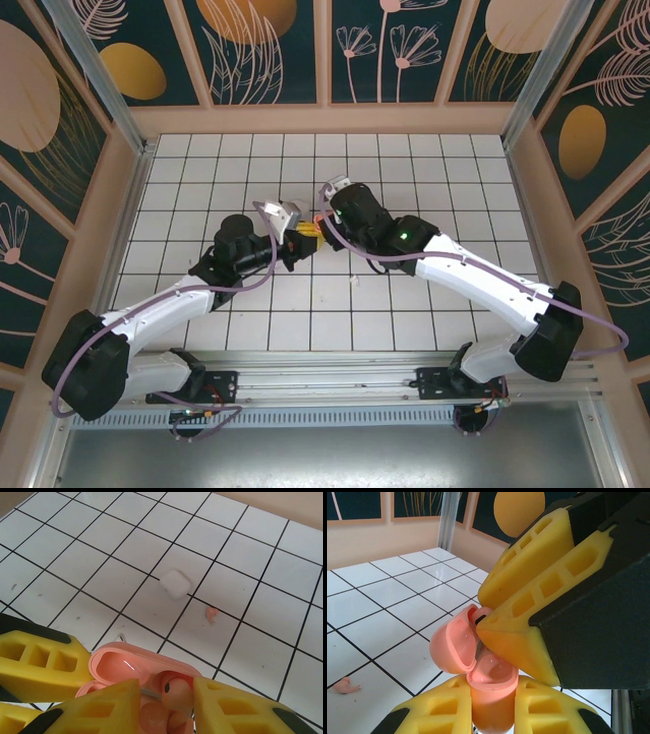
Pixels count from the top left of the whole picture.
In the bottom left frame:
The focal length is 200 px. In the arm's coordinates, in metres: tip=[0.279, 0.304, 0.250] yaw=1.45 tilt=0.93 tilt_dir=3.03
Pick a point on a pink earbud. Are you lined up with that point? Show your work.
Pink earbud: pixel (176, 692)
Where the gripper would land if lowered straight down: (165, 688)
Offset right in the image ≈ 0.004 m
Offset up in the image ≈ -0.002 m
Image right, in the arm's axes = (cos(yaw), sin(yaw)) = (cos(1.45), sin(1.45)) = (0.121, 0.993)
Image up, in the arm's axes = (-sin(yaw), cos(yaw)) = (-0.993, 0.121)
Move = offset right × image right + offset up × image up = 0.004 × (0.121, 0.993) + (-0.002) × (-0.993, 0.121) = (0.002, 0.004) m
New position = tip + move = (0.279, 0.304) + (0.002, 0.004) = (0.281, 0.308) m
Distance to move = √(0.002² + 0.004²) = 0.004 m
Lined up (within 0.02 m)? 0.004 < 0.02, so yes
